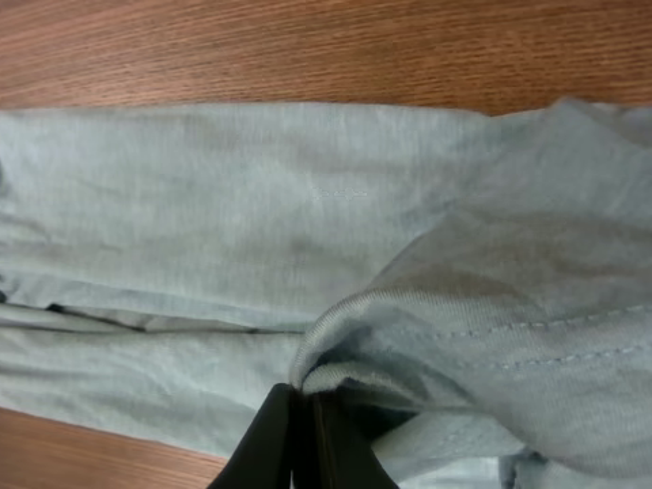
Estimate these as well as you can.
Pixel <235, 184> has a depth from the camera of 19.9 centimeters.
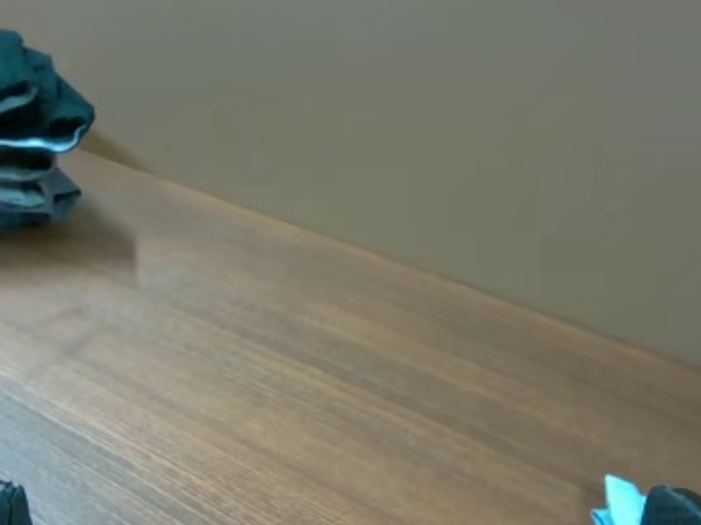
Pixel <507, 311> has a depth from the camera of 61.5 centimeters.
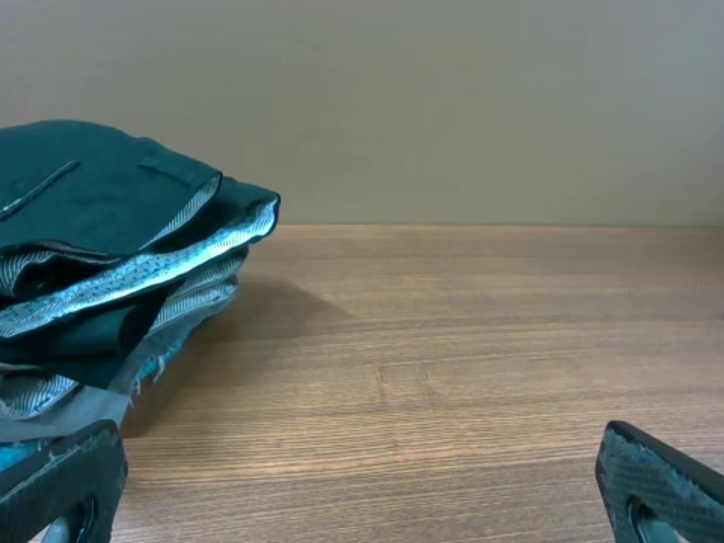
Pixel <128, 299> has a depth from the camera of 27.4 centimeters.
